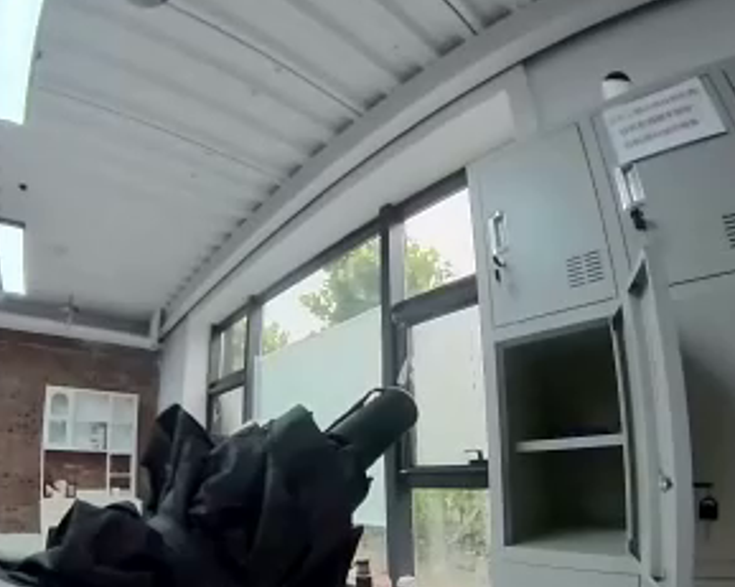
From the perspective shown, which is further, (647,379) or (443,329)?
(443,329)

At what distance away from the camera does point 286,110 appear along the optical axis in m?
1.97

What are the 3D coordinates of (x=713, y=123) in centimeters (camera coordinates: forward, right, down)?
(51.5, 56.3, -33.3)

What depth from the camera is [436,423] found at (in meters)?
1.60

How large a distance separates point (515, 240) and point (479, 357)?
2.837 feet

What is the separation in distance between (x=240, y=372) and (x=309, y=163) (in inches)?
71.90

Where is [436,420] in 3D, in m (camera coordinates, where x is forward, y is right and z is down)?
(1.606, 0.302, 0.553)

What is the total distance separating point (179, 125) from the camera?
1.98 metres

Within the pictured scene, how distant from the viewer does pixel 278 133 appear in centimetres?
210.1

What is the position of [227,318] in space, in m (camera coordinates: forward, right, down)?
(3.663, -1.342, 0.207)

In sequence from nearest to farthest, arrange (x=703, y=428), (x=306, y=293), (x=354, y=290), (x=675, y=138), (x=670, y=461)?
(x=670, y=461) < (x=703, y=428) < (x=675, y=138) < (x=354, y=290) < (x=306, y=293)

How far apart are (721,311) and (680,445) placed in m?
0.29

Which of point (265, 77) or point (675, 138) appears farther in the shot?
point (265, 77)

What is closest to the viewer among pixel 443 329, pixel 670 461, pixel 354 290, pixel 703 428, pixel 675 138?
pixel 670 461

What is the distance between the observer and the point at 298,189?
228.2cm

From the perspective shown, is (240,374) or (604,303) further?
(240,374)

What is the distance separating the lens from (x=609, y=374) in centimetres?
86.3

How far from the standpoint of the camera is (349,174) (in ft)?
6.93

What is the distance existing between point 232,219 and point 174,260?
32.57 inches

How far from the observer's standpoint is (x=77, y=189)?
7.433ft

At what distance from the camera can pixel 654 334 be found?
0.36 meters

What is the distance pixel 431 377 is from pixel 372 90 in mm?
1402

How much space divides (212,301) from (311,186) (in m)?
1.64
